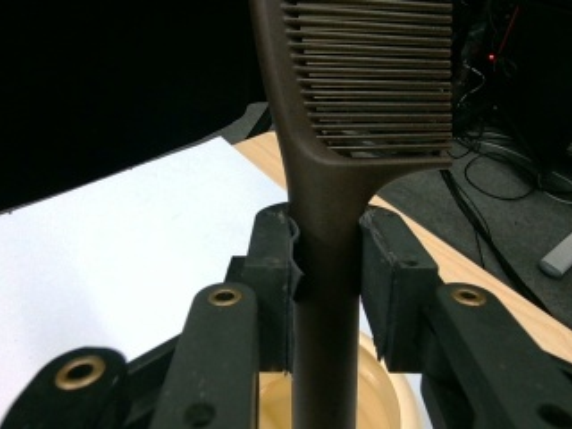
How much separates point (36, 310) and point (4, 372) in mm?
50

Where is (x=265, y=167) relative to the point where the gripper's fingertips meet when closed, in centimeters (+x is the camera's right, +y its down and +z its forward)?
(-3.6, -6.4, 36.6)

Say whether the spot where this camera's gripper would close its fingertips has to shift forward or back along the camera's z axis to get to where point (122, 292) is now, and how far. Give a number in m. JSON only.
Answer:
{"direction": "forward", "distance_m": 0.213}

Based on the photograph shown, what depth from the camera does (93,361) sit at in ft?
0.201

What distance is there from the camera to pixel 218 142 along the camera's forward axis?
0.489 meters

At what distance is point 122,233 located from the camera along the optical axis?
0.373 m

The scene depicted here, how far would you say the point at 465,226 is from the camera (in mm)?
1371

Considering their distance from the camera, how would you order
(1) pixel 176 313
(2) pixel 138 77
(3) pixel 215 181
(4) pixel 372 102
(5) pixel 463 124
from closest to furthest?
(4) pixel 372 102, (1) pixel 176 313, (3) pixel 215 181, (2) pixel 138 77, (5) pixel 463 124

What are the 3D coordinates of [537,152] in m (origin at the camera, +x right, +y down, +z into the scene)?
(0.948, -0.233, 1.441)

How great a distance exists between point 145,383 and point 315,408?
66 mm

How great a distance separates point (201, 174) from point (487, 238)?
1.161 m

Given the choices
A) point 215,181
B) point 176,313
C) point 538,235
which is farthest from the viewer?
point 538,235

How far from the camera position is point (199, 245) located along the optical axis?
0.366 m

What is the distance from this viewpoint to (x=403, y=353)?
0.258 ft

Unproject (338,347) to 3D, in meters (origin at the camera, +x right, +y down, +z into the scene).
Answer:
(0.015, 0.037, 0.108)

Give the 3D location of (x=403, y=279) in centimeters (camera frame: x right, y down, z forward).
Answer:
(2.3, 1.3, 7.5)

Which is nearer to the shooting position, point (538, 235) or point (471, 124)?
point (538, 235)

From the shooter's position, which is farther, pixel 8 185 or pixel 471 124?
pixel 471 124

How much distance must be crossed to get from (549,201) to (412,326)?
1691mm

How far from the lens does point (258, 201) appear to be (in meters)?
0.414

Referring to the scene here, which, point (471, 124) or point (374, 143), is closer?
point (374, 143)

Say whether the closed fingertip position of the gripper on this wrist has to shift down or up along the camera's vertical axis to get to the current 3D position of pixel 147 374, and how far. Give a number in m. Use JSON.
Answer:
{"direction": "down", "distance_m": 0.021}

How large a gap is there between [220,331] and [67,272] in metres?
0.329

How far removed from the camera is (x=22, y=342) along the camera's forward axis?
290 mm

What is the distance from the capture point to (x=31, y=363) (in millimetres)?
278

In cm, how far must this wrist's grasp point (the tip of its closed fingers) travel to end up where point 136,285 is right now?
26.4

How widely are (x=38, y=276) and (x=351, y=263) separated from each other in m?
0.328
